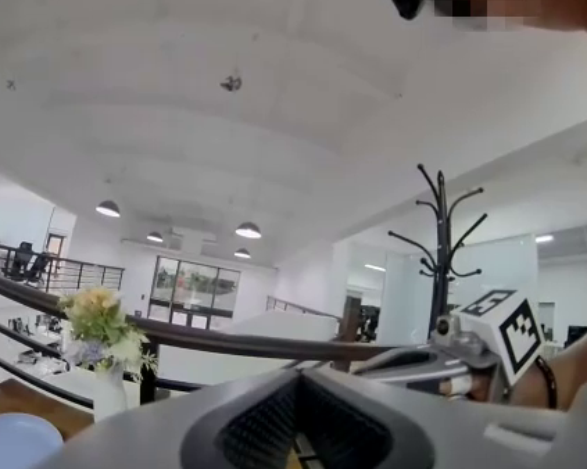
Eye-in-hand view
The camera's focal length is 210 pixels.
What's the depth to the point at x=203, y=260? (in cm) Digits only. 611.7
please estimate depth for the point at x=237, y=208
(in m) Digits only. 5.435
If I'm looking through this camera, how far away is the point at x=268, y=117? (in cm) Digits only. 302.0
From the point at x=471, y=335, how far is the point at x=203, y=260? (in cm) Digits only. 669.9
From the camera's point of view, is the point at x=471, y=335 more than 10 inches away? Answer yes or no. no
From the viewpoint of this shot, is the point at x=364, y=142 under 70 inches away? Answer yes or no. no
